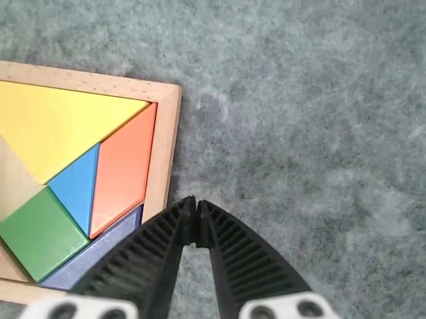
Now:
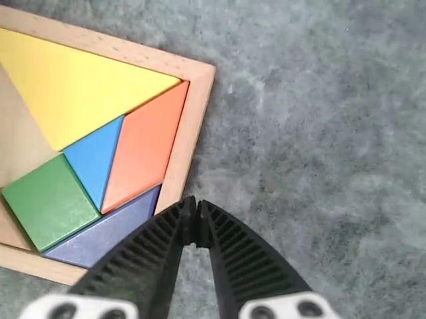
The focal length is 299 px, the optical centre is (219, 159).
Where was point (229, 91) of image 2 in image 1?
[198, 107]
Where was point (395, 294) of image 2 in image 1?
[391, 286]
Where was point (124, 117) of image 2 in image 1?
[100, 144]
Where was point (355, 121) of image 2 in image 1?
[323, 119]
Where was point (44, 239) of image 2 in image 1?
[39, 270]
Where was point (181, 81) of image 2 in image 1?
[149, 103]
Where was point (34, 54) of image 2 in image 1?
[12, 98]
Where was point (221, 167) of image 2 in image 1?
[199, 180]
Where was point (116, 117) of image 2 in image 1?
[92, 146]
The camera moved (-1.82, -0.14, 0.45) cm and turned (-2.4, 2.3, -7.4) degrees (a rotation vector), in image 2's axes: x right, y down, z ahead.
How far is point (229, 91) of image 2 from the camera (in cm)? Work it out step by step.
Same point in image 1: (198, 107)
Lens distortion: small
Corrected for the turn = (198, 107) rotated by (2.4, -2.3, 7.4) degrees = (193, 91)
Shift in x = 193 − 229 = -36 px
Pixels from centre = 193 − 219 = -26 px
Depth = (focal length × move right − pixels from centre × move ahead) / shift = (299 × (-1.82) − (-26) × 0.45) / (-36) = (-544.18 − (-11.7)) / (-36) = -532.48 / (-36) = 14.8 cm
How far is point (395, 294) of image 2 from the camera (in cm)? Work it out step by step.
Same point in image 1: (391, 286)
Lens distortion: small
Corrected for the turn = (391, 286) rotated by (2.4, -2.3, 7.4) degrees = (356, 288)
Shift in x = 356 − 395 = -39 px
Pixels from centre = 356 − 219 = 137 px
Depth = (focal length × move right − pixels from centre × move ahead) / shift = (299 × (-1.82) − 137 × 0.45) / (-39) = (-544.18 − 61.65) / (-39) = -605.83 / (-39) = 15.5 cm
